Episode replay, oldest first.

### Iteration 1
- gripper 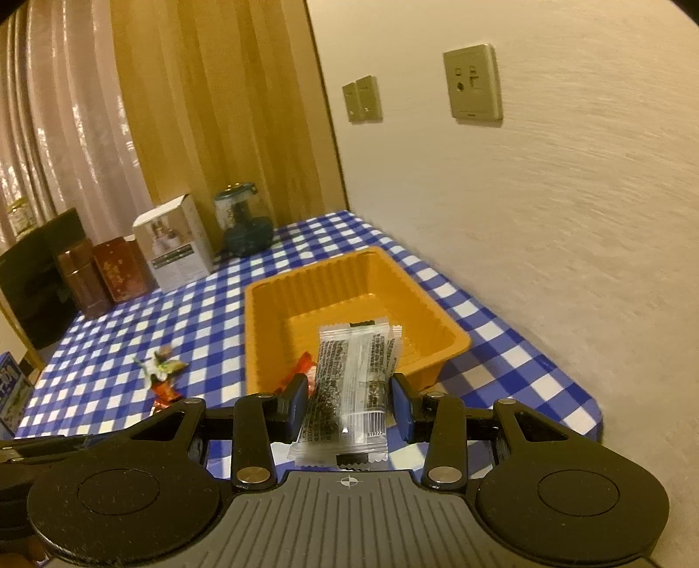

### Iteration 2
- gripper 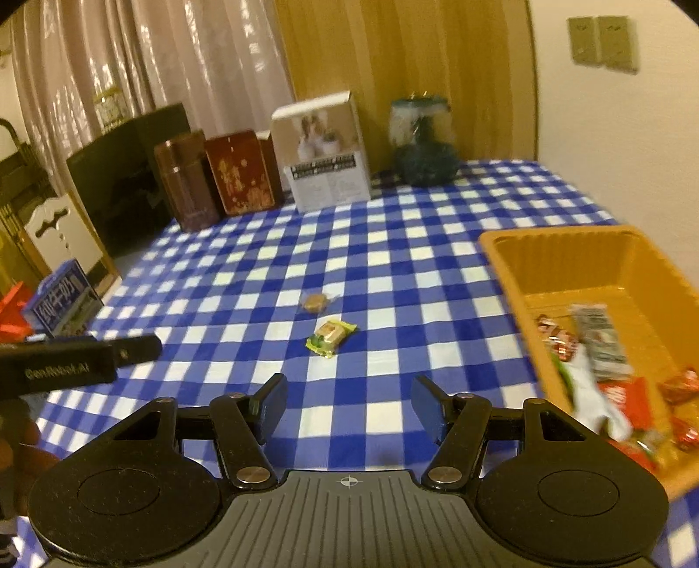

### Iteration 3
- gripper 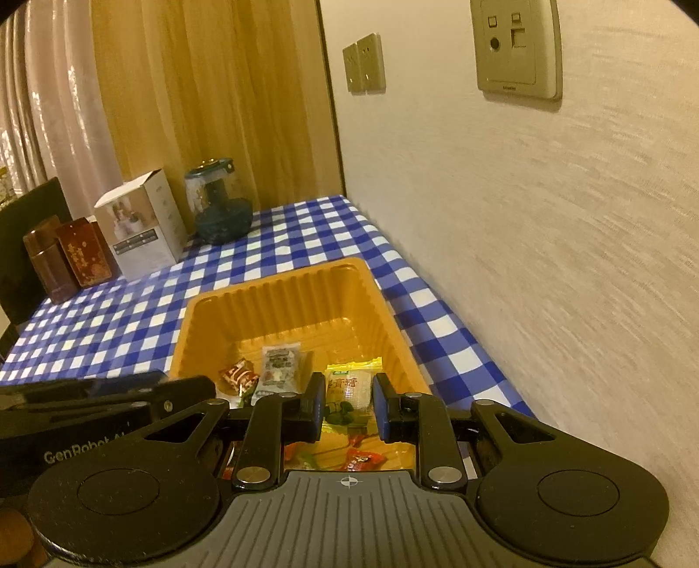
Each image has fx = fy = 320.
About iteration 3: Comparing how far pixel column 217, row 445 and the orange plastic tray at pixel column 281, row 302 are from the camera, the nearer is pixel column 217, row 445.
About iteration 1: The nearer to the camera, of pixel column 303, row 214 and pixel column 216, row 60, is pixel column 216, row 60.
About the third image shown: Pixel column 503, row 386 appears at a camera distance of 0.277 metres.
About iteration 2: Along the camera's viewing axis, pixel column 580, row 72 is 0.343 metres out.
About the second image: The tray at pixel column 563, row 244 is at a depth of 0.275 metres.
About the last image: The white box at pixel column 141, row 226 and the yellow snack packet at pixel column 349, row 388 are 0.587 metres apart.
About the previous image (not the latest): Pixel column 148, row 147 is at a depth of 0.653 metres.
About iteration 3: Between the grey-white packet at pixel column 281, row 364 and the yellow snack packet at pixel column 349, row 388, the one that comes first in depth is the yellow snack packet.
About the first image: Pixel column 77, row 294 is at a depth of 0.618 metres.
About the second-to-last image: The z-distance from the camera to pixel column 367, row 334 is 0.310 metres.
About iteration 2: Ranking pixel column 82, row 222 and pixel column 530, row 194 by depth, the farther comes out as pixel column 82, row 222.
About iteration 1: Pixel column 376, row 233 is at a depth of 0.697 metres.
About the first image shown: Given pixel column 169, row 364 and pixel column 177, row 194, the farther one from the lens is pixel column 177, row 194.
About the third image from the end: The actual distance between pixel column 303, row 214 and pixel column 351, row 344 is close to 0.760 metres.
